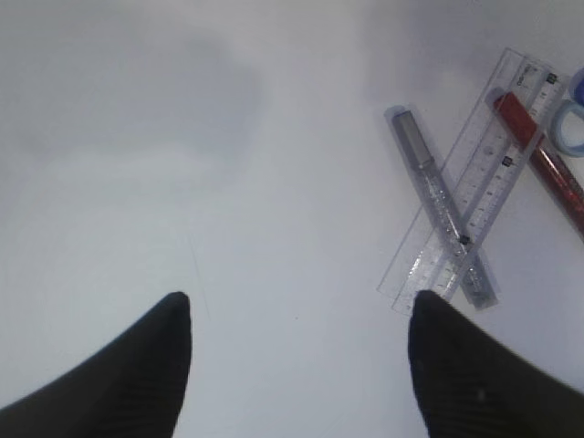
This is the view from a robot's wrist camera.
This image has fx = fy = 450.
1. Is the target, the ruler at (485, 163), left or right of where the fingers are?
right
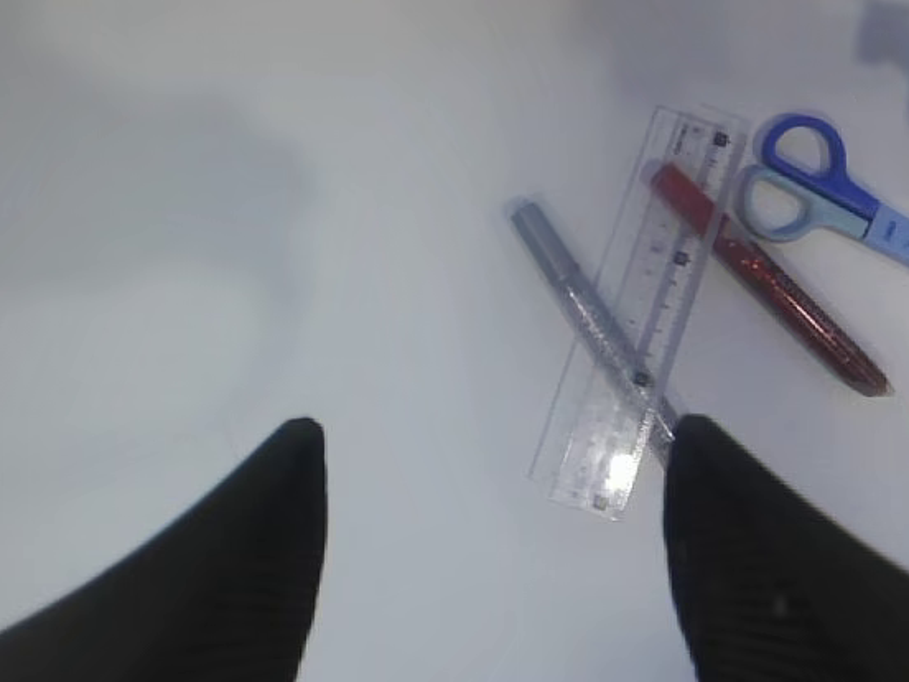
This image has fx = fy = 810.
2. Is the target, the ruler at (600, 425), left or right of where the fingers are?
right
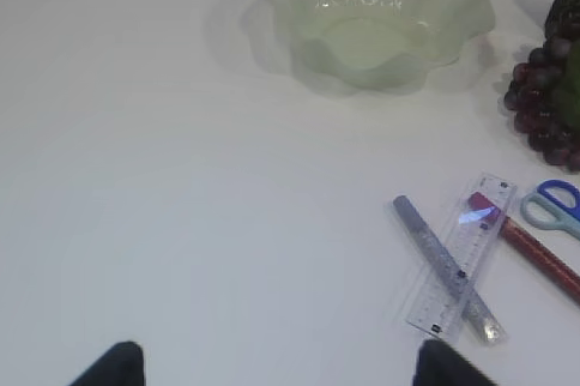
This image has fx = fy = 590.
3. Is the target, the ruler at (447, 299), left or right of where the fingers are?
right
